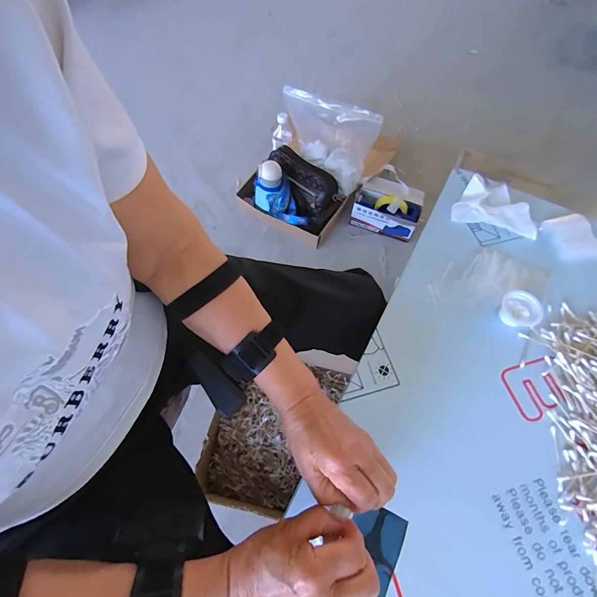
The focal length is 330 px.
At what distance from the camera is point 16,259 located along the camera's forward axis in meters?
0.166

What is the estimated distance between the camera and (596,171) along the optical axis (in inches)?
51.65

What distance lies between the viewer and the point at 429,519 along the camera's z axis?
14.70 inches

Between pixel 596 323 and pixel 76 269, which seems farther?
pixel 596 323

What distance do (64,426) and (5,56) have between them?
0.657ft

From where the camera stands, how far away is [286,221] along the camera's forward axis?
1.040m

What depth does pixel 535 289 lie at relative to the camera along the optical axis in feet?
1.643

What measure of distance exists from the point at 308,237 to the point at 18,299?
3.031ft

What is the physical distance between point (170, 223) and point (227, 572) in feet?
0.955

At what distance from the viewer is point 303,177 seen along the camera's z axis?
3.341ft

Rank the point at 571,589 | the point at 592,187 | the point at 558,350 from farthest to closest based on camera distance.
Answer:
the point at 592,187, the point at 558,350, the point at 571,589

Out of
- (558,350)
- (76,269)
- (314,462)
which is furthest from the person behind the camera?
(558,350)

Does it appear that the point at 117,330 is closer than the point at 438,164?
Yes

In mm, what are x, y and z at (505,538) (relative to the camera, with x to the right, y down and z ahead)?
(230, 267, 367)

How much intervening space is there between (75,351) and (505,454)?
47.1 centimetres

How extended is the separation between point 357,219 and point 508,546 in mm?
914

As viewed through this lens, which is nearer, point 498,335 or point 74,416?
point 74,416

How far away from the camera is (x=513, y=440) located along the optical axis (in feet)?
1.365

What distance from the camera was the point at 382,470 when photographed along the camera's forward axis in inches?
11.70

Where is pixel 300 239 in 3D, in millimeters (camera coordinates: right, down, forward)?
(8, -197, 1096)

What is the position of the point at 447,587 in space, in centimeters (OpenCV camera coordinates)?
(15.6, 30.4, 34.7)

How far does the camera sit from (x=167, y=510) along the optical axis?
1.120 feet

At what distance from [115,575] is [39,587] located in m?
0.047
